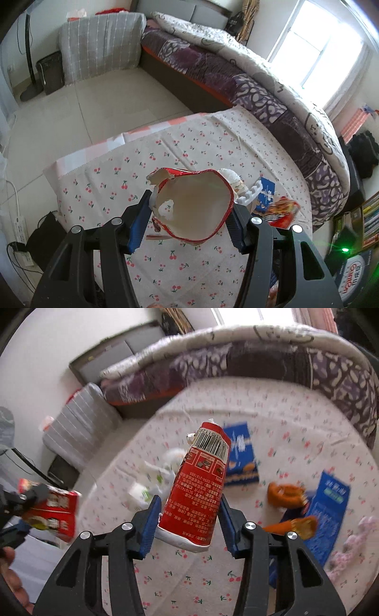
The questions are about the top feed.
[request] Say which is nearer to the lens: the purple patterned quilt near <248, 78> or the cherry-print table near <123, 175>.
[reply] The cherry-print table, I think.
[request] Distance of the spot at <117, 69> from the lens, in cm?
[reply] Looks like 93.8 cm.
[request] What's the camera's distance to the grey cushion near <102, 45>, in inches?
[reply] 26.6 in from the camera.
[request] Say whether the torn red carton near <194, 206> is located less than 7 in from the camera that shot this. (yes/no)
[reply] yes
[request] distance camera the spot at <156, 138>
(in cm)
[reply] The depth is 33.3 cm.
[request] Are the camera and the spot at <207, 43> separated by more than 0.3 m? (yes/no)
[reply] yes
